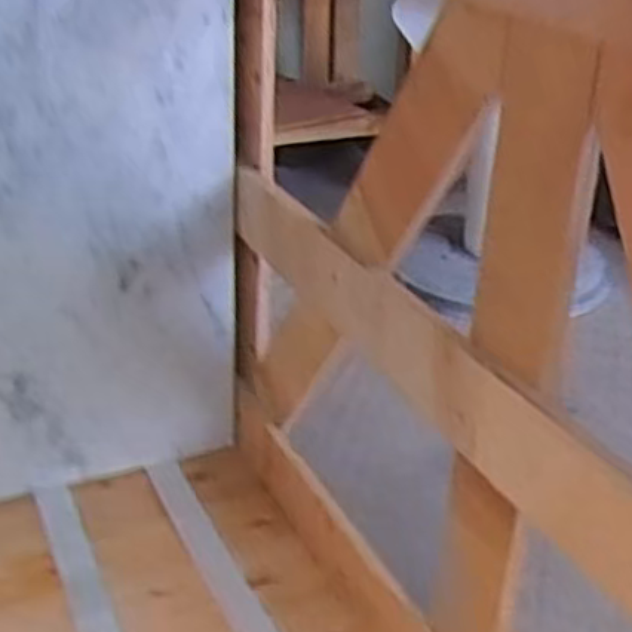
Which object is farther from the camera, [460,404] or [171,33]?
[171,33]

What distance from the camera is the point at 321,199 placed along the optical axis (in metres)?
2.291

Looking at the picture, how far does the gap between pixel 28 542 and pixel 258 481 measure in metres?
0.268

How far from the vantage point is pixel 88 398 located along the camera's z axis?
1.073 m

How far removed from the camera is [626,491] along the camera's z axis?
55.8 cm

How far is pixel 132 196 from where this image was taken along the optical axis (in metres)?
0.988

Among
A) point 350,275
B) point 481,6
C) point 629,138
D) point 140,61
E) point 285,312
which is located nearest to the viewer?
point 629,138

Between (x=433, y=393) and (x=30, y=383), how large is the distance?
0.512 metres

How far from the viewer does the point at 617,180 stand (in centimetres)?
53.1

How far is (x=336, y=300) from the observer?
826mm

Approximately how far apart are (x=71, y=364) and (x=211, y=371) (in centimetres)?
16.6

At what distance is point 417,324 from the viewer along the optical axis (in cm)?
70.8

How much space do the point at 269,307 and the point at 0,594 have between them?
1.315 feet

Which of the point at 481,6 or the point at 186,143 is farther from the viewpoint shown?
the point at 186,143

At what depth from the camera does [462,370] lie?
0.668 metres

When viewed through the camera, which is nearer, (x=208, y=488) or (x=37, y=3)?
(x=37, y=3)

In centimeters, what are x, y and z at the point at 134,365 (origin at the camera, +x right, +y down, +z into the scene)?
(-20.6, 5.6, 108.2)

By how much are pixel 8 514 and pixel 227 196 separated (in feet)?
1.409

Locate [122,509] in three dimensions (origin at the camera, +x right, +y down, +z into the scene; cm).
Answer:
(-21.6, 21.6, 107.2)

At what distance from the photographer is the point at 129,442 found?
1.116 m

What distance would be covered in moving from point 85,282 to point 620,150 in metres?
0.641

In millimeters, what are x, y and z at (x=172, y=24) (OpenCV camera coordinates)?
(-140, -285, 924)

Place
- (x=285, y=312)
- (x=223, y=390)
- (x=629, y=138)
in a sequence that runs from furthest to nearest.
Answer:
(x=223, y=390)
(x=285, y=312)
(x=629, y=138)
